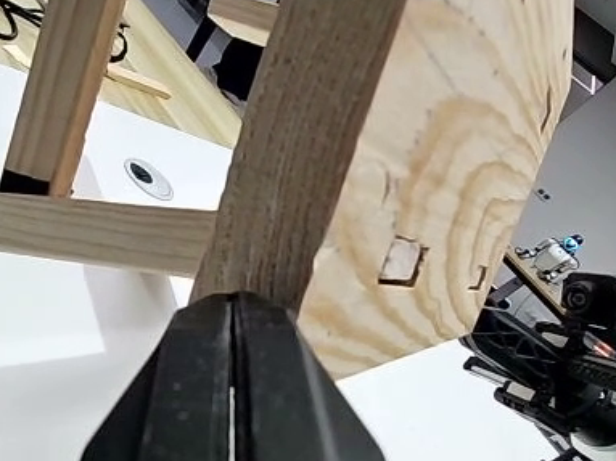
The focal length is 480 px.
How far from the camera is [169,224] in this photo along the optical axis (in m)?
0.118

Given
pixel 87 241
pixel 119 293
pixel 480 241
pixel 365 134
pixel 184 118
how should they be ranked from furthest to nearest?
pixel 184 118 > pixel 119 293 > pixel 480 241 > pixel 87 241 > pixel 365 134

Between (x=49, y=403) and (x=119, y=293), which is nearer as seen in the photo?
(x=49, y=403)

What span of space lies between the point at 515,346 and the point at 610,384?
1.96 inches

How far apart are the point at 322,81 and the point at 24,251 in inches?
4.13

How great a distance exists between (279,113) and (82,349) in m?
0.216

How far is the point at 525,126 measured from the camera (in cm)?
21.3

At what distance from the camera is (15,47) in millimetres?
484

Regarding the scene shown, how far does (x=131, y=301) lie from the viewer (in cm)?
32.0

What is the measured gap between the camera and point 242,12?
287 millimetres

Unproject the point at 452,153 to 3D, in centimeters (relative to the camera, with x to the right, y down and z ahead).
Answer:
(3.6, -1.9, 13.6)

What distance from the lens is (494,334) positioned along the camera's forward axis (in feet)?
1.019

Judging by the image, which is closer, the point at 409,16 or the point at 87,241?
the point at 409,16

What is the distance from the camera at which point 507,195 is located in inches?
8.98

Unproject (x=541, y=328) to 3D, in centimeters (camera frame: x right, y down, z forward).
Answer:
(15.4, 6.7, 34.7)

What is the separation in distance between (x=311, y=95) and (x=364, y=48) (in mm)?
12

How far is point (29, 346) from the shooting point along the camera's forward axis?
231mm

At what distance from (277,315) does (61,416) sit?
0.636ft

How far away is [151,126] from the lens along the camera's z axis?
59.0 centimetres

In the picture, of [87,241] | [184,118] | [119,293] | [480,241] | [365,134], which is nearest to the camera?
[365,134]

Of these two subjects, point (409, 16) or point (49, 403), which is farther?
point (49, 403)

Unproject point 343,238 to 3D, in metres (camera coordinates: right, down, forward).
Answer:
(0.007, 0.002, 0.102)

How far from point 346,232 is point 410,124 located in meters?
0.028
